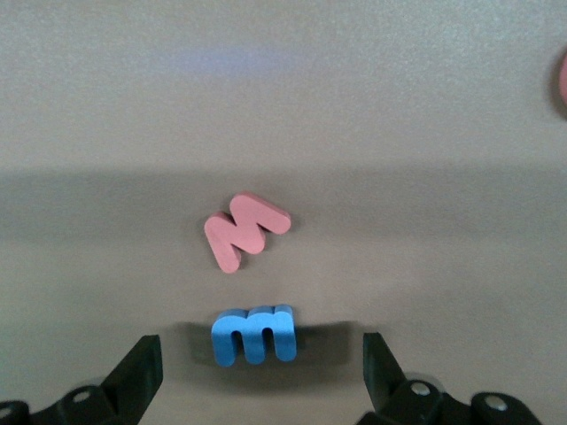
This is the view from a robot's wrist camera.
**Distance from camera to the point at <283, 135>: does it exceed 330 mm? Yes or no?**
no

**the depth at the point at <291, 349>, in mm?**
152 mm

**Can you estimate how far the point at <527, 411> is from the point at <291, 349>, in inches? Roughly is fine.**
3 in

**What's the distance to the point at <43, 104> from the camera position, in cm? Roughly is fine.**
14 cm

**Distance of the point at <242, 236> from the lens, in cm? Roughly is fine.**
14 cm

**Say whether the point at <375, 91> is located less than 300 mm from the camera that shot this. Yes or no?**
yes

